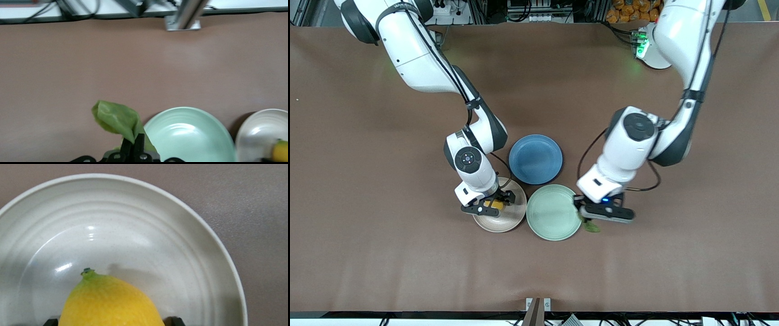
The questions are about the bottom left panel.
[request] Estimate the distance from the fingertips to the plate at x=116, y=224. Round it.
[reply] Around 8 cm to the plate at x=116, y=224.
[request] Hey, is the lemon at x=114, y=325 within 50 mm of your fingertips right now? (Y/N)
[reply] N
